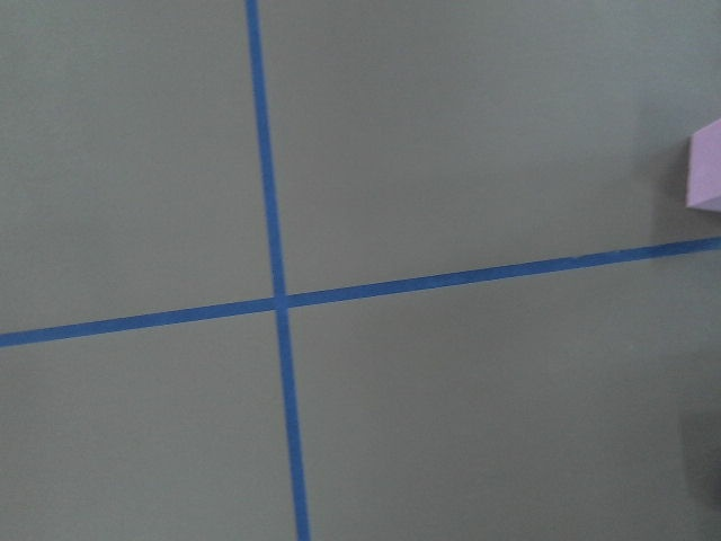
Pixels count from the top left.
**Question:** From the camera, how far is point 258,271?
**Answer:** 16 inches.

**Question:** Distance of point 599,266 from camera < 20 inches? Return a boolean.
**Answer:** True

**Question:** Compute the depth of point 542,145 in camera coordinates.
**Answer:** 17 inches.

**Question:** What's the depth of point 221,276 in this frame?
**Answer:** 16 inches.

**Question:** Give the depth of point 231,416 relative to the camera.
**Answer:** 16 inches.

